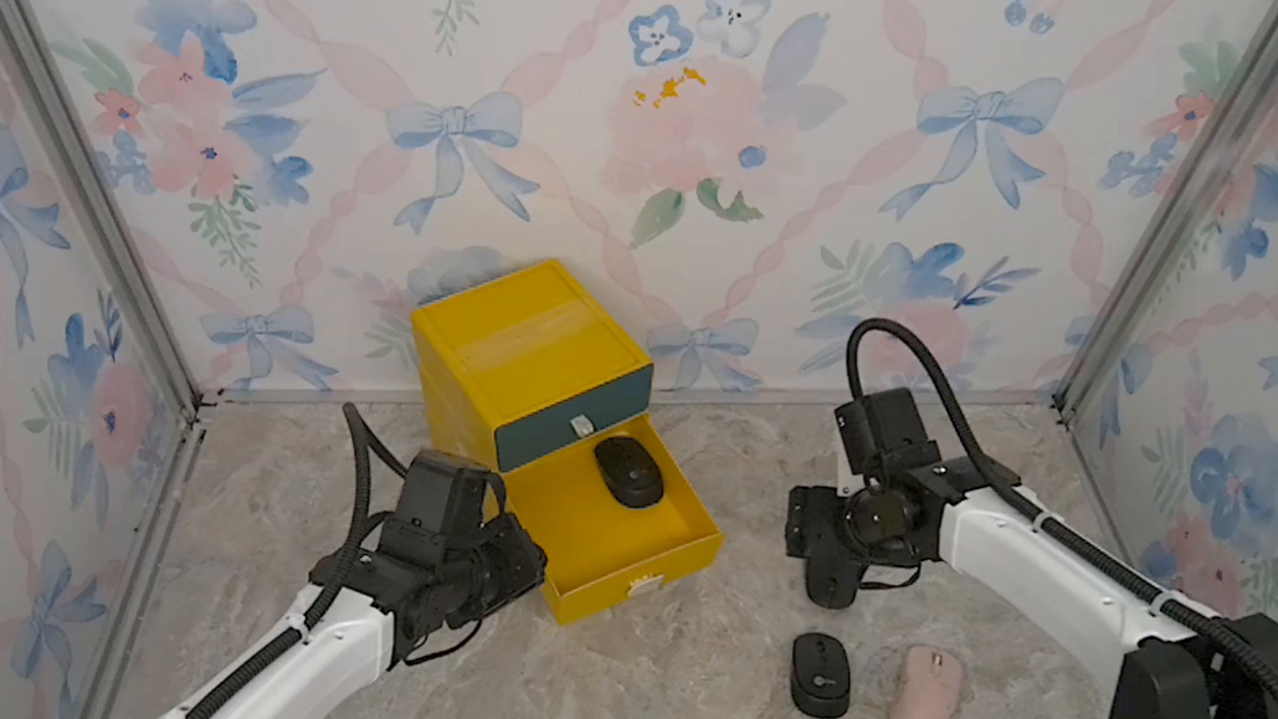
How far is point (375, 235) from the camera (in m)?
1.088
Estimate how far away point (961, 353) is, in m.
1.234
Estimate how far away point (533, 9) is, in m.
0.899
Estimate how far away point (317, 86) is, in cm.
95.4
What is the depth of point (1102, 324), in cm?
116.4
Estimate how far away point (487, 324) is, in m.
1.000
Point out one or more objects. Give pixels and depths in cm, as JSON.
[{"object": "black computer mouse", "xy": [821, 662], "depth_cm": 96.7}, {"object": "pink computer mouse", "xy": [924, 697], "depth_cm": 94.2}]
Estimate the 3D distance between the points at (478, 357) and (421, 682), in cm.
34.5
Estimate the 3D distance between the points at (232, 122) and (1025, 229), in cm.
89.1
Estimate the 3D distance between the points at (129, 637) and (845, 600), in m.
0.798
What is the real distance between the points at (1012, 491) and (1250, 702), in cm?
19.2
